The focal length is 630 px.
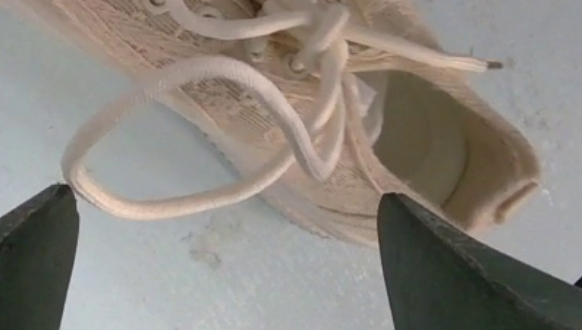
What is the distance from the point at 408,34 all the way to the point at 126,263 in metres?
0.133

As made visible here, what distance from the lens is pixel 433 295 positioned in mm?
113

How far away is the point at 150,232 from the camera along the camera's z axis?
24.1 centimetres

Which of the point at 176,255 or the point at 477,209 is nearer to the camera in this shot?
the point at 477,209

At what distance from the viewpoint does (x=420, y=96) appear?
0.231m

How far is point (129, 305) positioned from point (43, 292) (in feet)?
0.415

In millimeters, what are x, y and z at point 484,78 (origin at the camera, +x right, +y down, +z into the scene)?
(90, -41, 304)

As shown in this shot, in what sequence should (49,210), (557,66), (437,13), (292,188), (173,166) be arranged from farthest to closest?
(557,66) → (437,13) → (173,166) → (292,188) → (49,210)

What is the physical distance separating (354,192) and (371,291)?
11.7cm

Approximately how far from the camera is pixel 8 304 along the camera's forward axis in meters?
0.103

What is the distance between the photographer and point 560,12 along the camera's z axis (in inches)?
12.52

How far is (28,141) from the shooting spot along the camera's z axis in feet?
0.692

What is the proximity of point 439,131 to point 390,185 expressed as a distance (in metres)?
0.057

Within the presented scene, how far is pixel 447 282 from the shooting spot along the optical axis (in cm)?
10.6

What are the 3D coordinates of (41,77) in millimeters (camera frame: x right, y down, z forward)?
(-86, -30, 208)

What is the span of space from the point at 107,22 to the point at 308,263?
153 mm

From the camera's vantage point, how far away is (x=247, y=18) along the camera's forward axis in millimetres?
177

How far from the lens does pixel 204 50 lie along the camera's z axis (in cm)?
17.1

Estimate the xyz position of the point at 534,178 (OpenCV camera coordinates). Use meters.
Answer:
(0.076, 0.004, 0.207)

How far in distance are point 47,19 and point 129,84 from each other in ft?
0.194

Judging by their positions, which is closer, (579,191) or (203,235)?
(203,235)

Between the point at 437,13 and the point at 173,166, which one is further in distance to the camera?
the point at 437,13

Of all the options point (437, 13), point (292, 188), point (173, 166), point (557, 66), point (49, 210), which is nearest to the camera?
point (49, 210)
